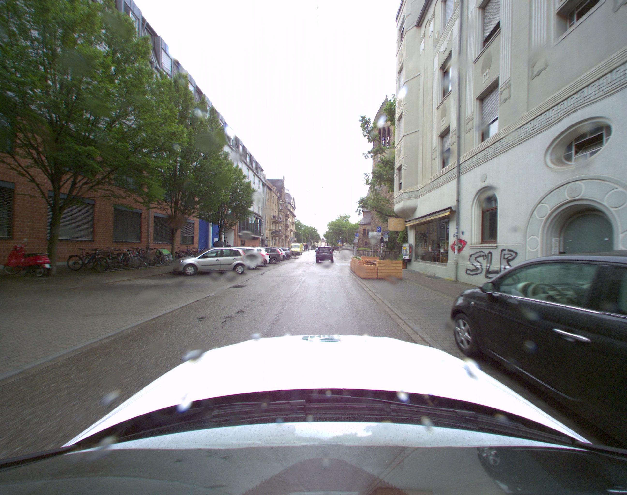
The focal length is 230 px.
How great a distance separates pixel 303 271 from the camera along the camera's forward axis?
15197 mm

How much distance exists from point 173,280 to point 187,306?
528cm

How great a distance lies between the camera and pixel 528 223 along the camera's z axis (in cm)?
684

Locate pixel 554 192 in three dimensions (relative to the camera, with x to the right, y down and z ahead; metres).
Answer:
(6.09, -1.36, 6.04)

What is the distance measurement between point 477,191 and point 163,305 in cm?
1135

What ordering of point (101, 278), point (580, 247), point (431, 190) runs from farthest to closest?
point (431, 190) → point (101, 278) → point (580, 247)

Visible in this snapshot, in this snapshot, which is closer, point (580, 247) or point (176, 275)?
point (580, 247)

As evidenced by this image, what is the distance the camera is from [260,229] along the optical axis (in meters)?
48.4

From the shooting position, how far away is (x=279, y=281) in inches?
433

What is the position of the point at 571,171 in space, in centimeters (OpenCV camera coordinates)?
(612, -179, 566)

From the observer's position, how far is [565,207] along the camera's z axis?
5829 millimetres

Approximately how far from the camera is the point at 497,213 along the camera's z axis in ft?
26.2

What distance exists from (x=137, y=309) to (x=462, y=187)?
1224 cm

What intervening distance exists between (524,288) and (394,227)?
47.6 ft

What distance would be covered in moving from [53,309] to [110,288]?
2908 millimetres

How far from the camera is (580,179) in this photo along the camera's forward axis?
5.45 metres

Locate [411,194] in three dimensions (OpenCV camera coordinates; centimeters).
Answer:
(609, -332, 1525)

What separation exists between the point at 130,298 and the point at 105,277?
474cm

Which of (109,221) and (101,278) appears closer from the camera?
(101,278)

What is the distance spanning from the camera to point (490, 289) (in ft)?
9.14

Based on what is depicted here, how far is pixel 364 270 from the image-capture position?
11534 mm

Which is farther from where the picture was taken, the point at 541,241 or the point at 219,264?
the point at 219,264

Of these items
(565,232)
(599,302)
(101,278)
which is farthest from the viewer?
(101,278)
